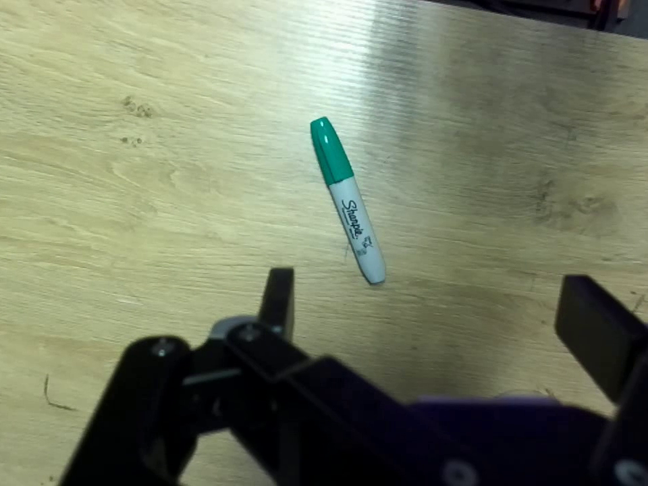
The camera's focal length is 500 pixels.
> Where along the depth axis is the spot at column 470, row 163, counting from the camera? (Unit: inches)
15.6
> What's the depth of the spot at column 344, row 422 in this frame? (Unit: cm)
8.4
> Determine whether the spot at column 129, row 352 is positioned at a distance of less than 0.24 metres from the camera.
yep
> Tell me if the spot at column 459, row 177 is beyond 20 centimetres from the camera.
yep
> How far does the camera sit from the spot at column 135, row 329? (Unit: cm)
43.5
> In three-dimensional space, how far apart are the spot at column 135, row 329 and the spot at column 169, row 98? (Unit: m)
0.200
